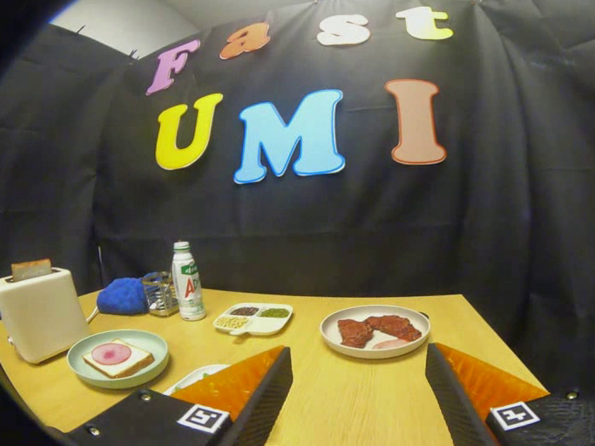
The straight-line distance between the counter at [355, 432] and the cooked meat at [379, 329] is 27.6 cm.
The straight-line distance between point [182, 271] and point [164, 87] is 97.6 cm.
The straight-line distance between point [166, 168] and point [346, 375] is 95.9 cm.
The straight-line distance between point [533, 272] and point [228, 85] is 122.3 cm.
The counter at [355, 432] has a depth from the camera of 21.7 cm.
